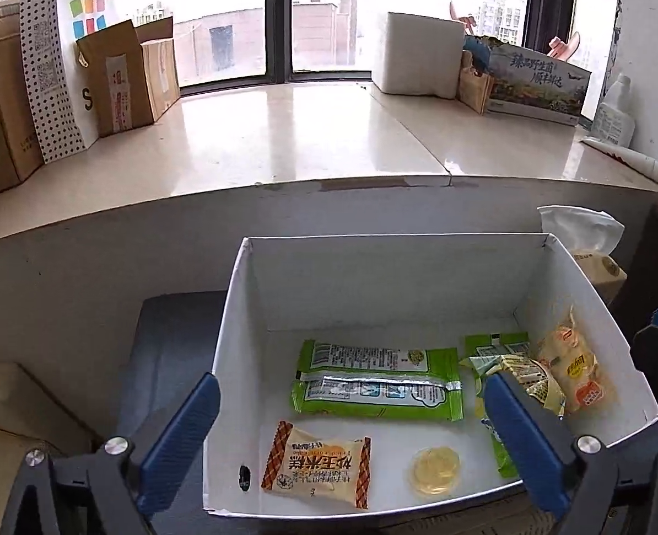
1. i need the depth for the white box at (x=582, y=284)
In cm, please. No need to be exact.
23 cm from the camera.
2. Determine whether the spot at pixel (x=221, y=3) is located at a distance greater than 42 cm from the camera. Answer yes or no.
yes
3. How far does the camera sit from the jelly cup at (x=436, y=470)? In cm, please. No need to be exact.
That's 22 cm.
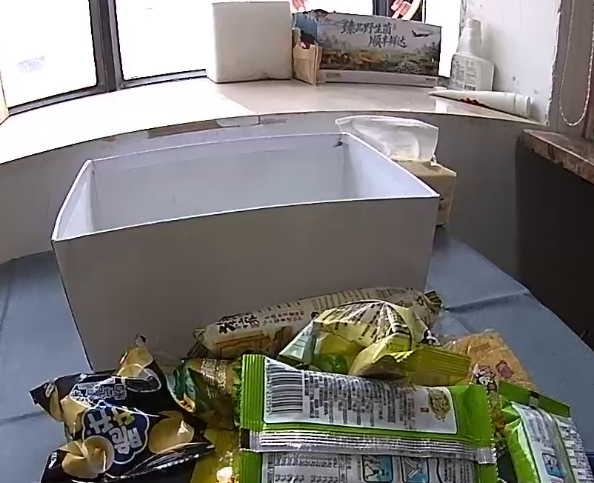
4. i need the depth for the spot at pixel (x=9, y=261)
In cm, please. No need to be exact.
51 cm from the camera.
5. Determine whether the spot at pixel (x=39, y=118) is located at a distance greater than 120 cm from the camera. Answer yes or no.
no
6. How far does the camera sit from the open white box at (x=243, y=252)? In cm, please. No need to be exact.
That's 32 cm.
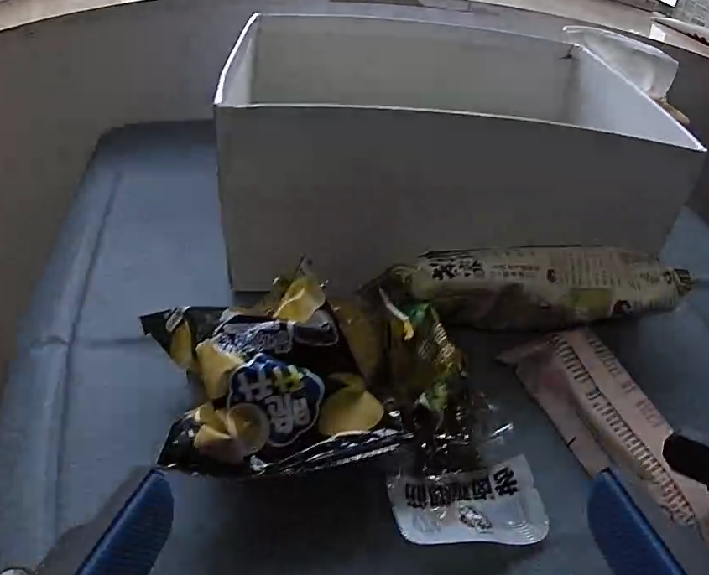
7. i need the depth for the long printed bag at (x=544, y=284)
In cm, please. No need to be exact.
25 cm from the camera.
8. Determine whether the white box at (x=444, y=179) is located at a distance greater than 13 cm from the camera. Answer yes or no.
yes
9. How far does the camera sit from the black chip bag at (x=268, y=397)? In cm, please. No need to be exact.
That's 20 cm.
